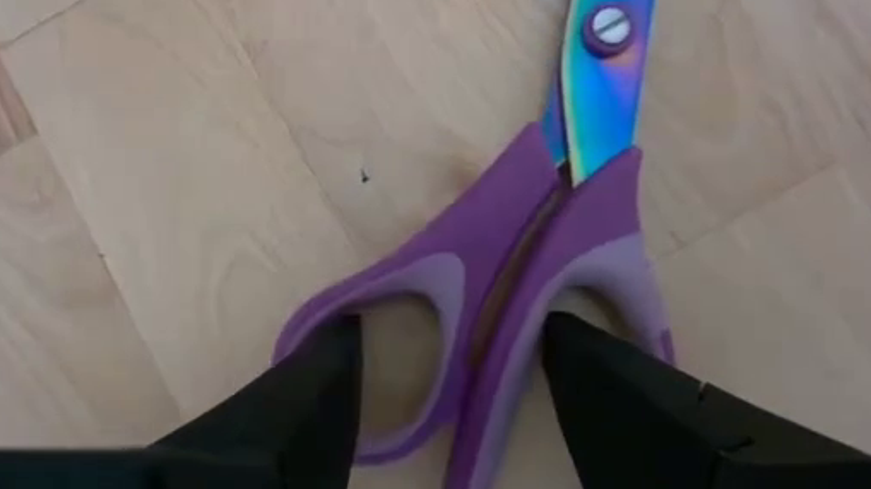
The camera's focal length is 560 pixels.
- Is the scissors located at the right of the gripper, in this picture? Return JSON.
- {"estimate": true}
